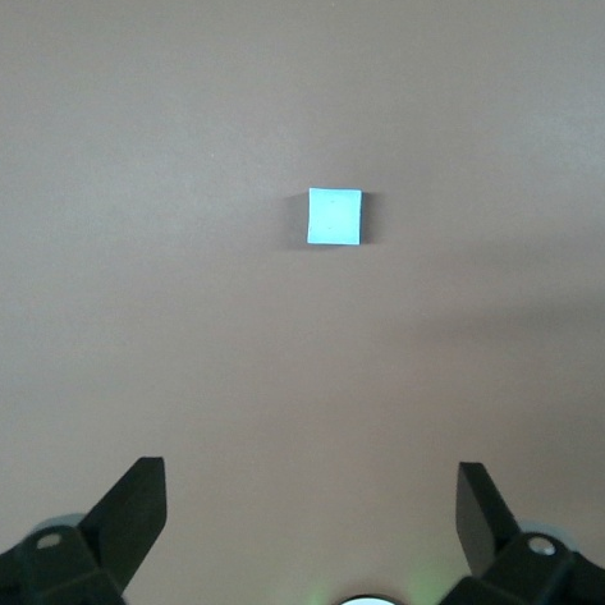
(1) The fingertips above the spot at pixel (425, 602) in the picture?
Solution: yes
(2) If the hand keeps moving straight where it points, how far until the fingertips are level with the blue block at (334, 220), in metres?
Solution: 0.404 metres
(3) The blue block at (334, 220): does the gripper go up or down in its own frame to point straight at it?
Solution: up
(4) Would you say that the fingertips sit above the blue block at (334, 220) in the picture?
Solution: no
